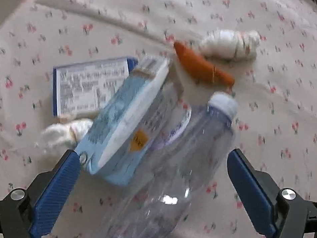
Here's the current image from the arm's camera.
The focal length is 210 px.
How wide is the orange wrapper at (201, 67) where the fingers would close on it (millimeters)? approximately 28 mm
Give the true size of the orange wrapper at (201, 67) along its longest axis. I need it in millimeters. approximately 76 mm
i need the depth for the cherry-print tablecloth at (272, 20)
I need it in millimeters. approximately 289 mm
